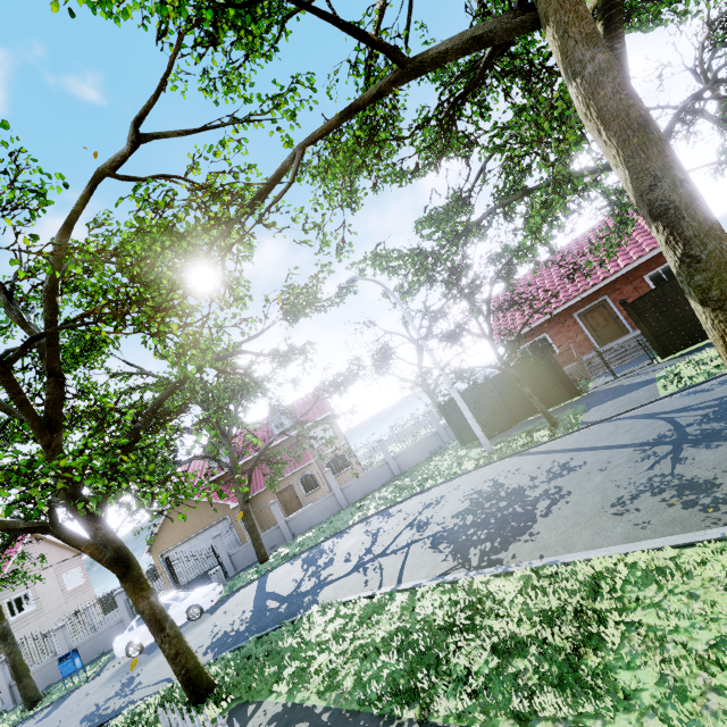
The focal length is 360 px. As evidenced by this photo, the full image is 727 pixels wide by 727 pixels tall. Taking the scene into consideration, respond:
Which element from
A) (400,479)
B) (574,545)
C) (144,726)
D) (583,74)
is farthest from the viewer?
(400,479)

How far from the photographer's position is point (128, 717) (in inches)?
356

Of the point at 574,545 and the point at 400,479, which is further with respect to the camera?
the point at 400,479

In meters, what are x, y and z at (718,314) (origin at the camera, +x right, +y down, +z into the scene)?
(3.20, -0.45, 3.28)

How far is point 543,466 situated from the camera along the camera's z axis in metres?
10.2

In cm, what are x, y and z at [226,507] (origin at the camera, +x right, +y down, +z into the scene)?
(-962, 1010, 2555)

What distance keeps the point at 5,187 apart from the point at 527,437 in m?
15.1

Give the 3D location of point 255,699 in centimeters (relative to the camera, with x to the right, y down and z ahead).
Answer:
(-203, 629, 682)

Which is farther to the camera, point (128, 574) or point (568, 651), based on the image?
point (128, 574)

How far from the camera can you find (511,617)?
5.09 metres

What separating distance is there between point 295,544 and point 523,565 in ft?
48.3

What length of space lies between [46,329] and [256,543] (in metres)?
14.6

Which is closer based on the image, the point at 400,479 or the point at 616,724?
the point at 616,724

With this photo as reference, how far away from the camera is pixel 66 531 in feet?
24.8

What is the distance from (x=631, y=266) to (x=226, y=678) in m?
21.6

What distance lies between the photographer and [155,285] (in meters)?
7.88

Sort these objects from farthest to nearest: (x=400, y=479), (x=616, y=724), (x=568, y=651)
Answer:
(x=400, y=479) > (x=568, y=651) > (x=616, y=724)

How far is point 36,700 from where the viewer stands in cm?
1686

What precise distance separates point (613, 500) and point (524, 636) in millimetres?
3377

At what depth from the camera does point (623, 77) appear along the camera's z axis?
353 centimetres

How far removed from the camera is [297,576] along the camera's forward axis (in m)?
13.5

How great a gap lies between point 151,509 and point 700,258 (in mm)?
7499

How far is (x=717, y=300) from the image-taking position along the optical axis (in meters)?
3.27
